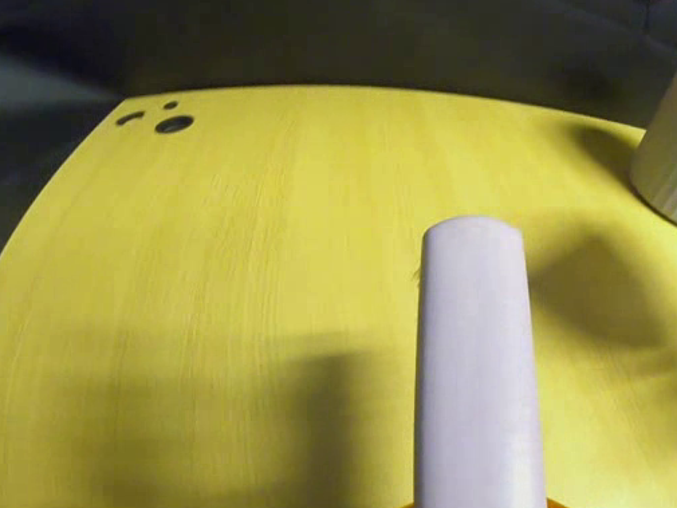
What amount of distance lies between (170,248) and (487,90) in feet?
1.76

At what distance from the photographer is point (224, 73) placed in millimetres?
613

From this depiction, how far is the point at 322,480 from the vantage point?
0.22m

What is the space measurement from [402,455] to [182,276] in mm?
230

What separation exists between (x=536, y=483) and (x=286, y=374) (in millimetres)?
206

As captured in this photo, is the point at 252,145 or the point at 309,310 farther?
the point at 252,145

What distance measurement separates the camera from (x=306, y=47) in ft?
1.90

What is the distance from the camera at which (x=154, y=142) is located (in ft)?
1.67

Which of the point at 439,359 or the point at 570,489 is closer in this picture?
the point at 439,359

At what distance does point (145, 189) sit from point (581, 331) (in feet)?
1.50

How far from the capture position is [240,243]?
36.8 centimetres

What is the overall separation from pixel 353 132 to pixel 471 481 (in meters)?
0.49

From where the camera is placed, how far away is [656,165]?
1.373 feet

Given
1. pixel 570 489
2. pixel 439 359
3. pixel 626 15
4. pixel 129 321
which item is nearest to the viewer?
pixel 439 359

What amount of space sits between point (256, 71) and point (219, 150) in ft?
0.73

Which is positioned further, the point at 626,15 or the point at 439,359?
the point at 626,15

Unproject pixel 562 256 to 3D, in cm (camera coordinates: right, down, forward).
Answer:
(21.1, -0.1, 36.8)

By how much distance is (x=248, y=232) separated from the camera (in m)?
0.38

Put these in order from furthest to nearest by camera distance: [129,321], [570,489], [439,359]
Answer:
[129,321]
[570,489]
[439,359]

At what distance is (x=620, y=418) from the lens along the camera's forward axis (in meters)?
0.24

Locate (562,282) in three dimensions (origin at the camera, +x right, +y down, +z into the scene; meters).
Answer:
(0.198, 0.026, 0.343)

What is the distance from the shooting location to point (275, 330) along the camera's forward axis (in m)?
0.30

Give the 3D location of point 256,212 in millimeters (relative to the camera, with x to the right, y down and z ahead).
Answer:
(-78, -45, 399)
